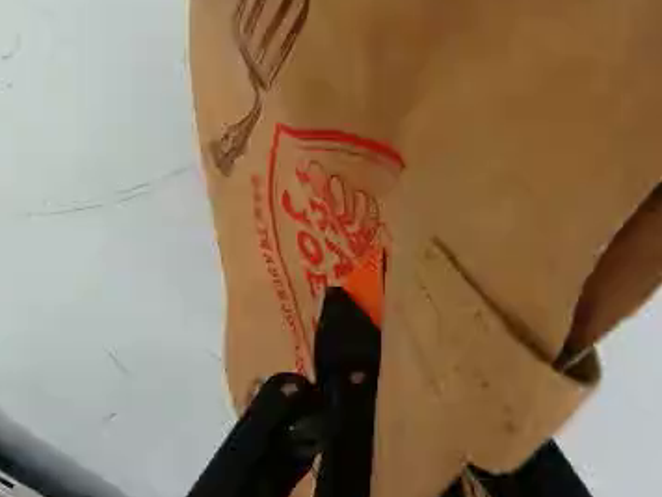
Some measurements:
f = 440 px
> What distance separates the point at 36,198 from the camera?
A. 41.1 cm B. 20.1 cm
A.
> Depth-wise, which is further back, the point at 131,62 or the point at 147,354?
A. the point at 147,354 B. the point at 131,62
A.
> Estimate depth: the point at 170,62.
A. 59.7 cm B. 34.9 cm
B.
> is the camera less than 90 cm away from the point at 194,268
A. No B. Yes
B.
